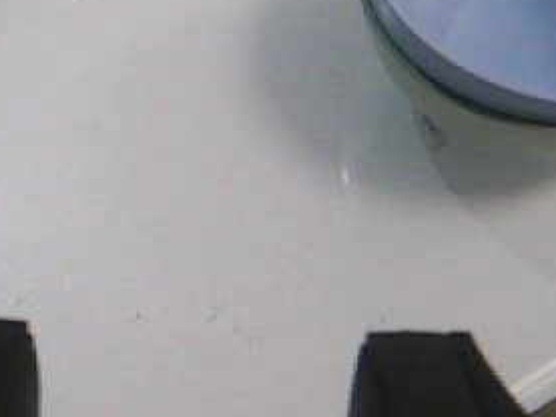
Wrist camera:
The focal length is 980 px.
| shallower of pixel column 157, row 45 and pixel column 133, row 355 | pixel column 133, row 355 |
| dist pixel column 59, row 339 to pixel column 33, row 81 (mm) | 111 |
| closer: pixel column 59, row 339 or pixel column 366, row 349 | pixel column 366, row 349 |
